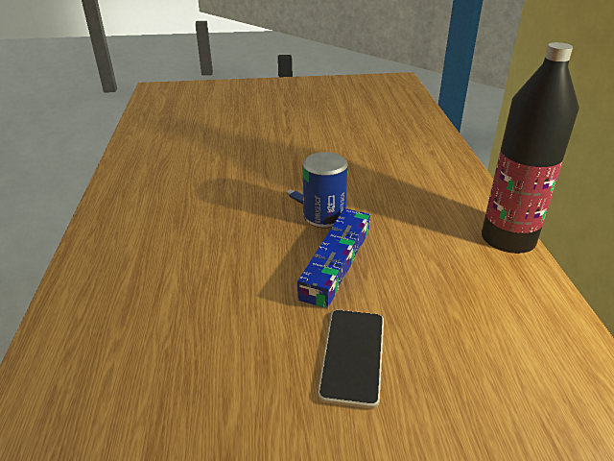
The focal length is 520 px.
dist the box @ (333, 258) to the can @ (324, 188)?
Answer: 13.4 cm
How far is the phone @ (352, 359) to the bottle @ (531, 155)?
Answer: 38.1 cm
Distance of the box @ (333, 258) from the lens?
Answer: 76.5 cm
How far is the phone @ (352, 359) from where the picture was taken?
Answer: 65.0 cm
